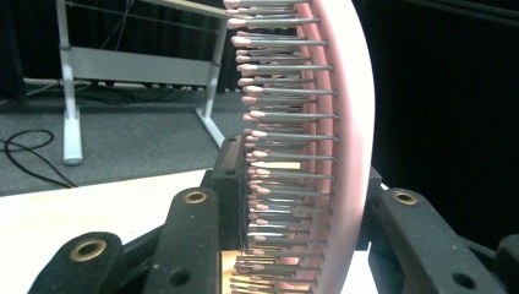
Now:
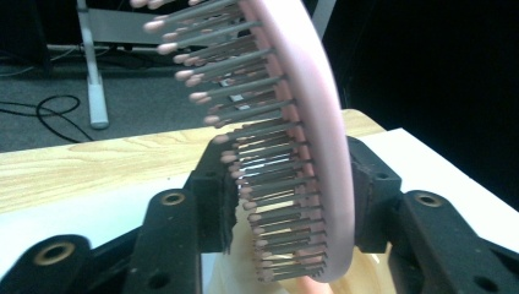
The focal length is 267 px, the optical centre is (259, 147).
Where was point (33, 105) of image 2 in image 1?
[2, 140]
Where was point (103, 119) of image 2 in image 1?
[77, 155]
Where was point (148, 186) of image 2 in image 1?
hidden
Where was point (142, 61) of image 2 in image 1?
[123, 97]
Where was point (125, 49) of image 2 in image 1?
[106, 85]
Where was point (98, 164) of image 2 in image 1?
[59, 216]
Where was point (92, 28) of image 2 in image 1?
[73, 65]
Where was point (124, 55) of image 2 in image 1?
[105, 91]
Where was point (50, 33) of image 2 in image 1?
[29, 68]
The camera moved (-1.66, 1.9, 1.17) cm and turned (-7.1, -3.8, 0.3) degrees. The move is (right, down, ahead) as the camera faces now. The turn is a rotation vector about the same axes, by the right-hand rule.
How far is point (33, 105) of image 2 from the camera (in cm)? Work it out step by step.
Match in image 1: (2, 140)
Lens distortion: small
Corrected for the turn = (2, 140) rotated by (7.1, 3.8, -0.3) degrees = (32, 109)
Disparity in y = 109 − 105 = 4 px, too small to triangulate
Depth ≈ 121.8 cm
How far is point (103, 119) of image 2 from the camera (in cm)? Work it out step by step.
Match in image 1: (77, 155)
Lens distortion: small
Corrected for the turn = (77, 155) rotated by (7.1, 3.8, -0.3) degrees = (101, 123)
Disparity in y = 123 − 119 = 4 px, too small to triangulate
Depth ≈ 120.0 cm
